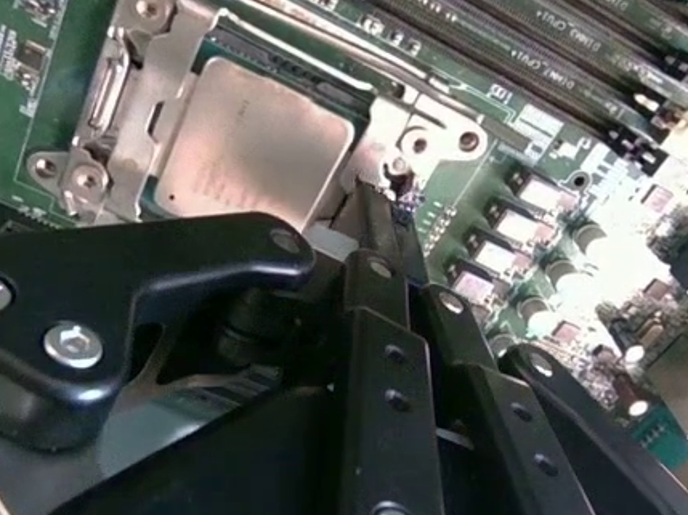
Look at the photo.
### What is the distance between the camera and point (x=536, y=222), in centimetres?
That's 16.6 centimetres.

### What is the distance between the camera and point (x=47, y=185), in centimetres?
That's 16.5 centimetres.

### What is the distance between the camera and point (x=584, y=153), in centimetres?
That's 16.4 centimetres.

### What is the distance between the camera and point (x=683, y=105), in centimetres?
That's 14.6 centimetres.

